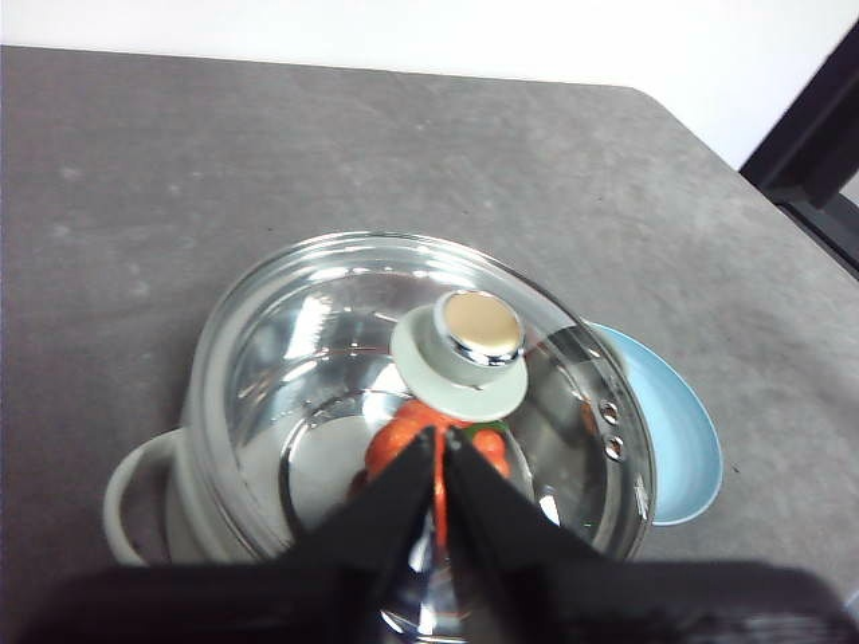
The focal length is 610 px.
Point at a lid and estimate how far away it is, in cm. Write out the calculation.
Position in the image: (297, 379)
Edge pixels: (188, 395), (631, 395)
Size in the image = 631 - 188 = 443 px
Real size: about 24.2 cm
Distance from the camera = focal length * real size / size in the image = 610 * 24.2 / 443 = 33.3 cm
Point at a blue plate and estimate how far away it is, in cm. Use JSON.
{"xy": [687, 452], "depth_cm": 54.5}
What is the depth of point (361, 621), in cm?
6.6
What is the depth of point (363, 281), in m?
0.372
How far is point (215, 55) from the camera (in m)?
0.727
